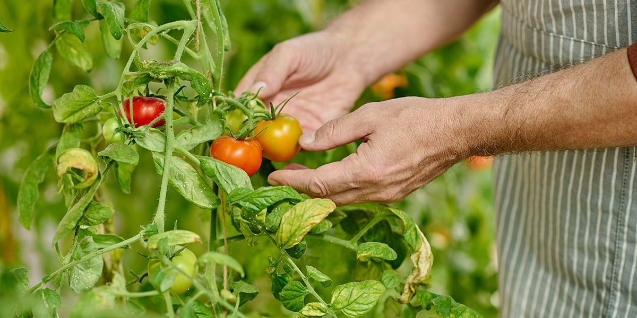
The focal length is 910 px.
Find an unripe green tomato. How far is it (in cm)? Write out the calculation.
Position in the image: (182, 264)
Opposite edges: (148, 270), (197, 270)
Apparent size = 197 - 148 = 49 px
True size: about 4.0 cm
Depth = focal length * true size / apparent size = 910 * 4.0 / 49 = 74.3 cm
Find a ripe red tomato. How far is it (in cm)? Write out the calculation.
Position in the image: (238, 153)
Opposite edges: (212, 144), (260, 161)
Apparent size = sqrt((260 - 212)^2 + (161 - 144)^2) = 51 px
True size: about 4.8 cm
Depth = focal length * true size / apparent size = 910 * 4.8 / 51 = 85.6 cm
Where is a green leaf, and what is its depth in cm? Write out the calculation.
Position in the image: (32, 185)
Opposite edges: (19, 223), (51, 146)
Apparent size = sqrt((51 - 19)^2 + (223 - 146)^2) = 83 px
True size: about 8.4 cm
Depth = focal length * true size / apparent size = 910 * 8.4 / 83 = 92.1 cm
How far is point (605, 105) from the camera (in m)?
0.839
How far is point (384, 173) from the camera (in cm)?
90.3
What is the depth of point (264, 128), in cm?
91.8
